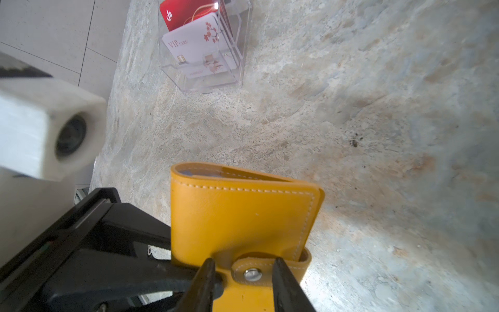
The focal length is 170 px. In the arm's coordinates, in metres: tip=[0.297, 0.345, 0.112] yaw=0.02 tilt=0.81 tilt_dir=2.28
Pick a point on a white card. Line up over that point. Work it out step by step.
White card: pixel (195, 42)
Spot straight below the gripper: (238, 268)
Error right in the picture ≈ -0.091 m
Error up in the picture ≈ 0.202 m
Picture right, in the arm's axes = (cos(yaw), sin(yaw)) = (cos(0.02), sin(0.02)) = (1.000, 0.020)
Picture up, in the arm's axes = (-sin(yaw), cos(yaw)) = (-0.020, 1.000)
Move = error right × picture right + error up × picture up = -0.091 × (1.000, 0.020) + 0.202 × (-0.020, 1.000) = (-0.095, 0.200) m
New position = tip + move = (0.297, 0.345) + (-0.095, 0.200) = (0.202, 0.545) m
Length of the move = √((-0.095)² + 0.200²) = 0.221 m
Lined up before moving (within 0.02 m)? 0.221 ≥ 0.02, so no
